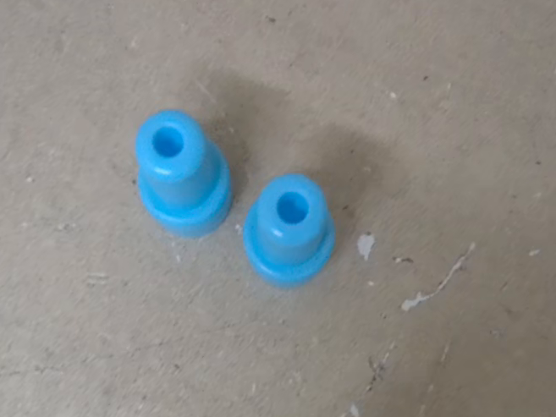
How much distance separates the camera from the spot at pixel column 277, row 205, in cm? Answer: 14.2 cm
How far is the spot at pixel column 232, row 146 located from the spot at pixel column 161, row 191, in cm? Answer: 4.1 cm
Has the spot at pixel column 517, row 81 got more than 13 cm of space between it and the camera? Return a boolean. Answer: true
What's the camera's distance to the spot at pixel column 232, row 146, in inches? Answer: 7.3 in
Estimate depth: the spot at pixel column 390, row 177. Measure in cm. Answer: 18.5 cm
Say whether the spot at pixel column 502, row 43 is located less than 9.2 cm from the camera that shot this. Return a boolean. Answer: false
